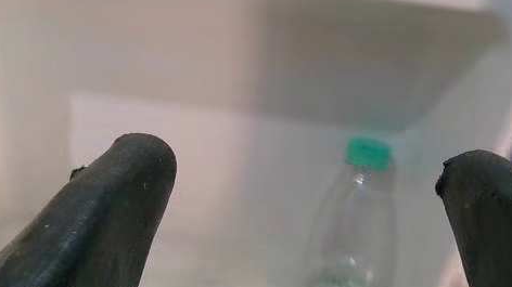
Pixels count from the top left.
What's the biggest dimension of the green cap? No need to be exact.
3 centimetres
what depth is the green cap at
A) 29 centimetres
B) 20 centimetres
A)
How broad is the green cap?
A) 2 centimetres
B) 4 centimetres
A)
